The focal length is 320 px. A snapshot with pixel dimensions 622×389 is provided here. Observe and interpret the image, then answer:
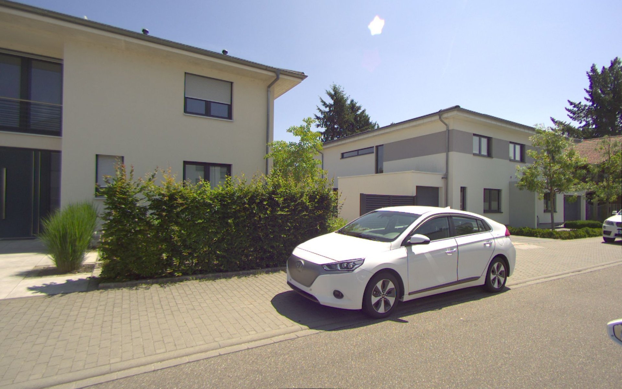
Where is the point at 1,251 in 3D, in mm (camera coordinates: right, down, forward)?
(-6998, 1174, 7151)

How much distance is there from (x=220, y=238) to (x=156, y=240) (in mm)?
1187

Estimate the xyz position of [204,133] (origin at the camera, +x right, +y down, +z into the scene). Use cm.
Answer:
(-373, -209, 1091)

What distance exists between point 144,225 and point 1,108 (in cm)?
733

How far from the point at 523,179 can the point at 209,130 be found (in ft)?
53.2

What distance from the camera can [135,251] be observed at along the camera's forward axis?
589 cm

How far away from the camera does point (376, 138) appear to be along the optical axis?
22.9 m

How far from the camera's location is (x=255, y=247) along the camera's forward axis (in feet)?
23.0

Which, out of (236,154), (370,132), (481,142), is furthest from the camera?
(370,132)

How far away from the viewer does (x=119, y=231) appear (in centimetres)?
567

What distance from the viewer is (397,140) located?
21.1m

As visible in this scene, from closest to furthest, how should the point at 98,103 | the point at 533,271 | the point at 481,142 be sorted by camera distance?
1. the point at 533,271
2. the point at 98,103
3. the point at 481,142

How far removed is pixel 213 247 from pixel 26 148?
24.3ft

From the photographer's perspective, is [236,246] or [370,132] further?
[370,132]

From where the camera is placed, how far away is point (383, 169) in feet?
72.9

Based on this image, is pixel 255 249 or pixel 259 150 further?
pixel 259 150

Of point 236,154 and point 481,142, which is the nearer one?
point 236,154

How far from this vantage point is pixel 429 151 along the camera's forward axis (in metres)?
19.0

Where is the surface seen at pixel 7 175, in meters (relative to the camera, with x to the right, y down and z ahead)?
(-8.83, -0.59, 9.21)

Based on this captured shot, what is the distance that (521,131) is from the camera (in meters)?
21.7

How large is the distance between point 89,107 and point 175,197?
5391 millimetres

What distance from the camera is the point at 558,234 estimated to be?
14361 millimetres

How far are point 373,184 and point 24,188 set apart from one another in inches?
602
